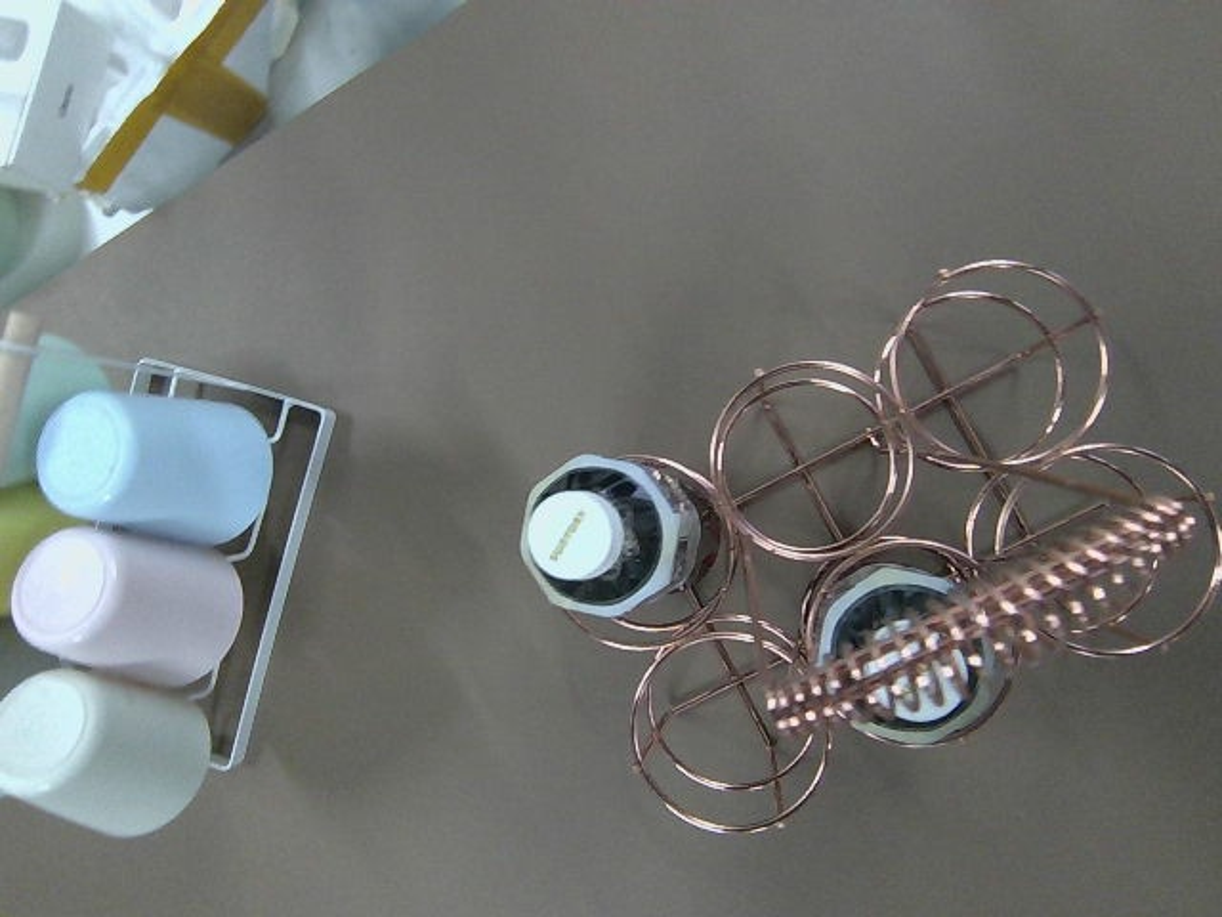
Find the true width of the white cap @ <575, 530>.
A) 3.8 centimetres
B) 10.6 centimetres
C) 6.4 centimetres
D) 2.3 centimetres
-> A
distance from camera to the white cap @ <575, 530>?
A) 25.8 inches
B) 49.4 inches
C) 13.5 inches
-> C
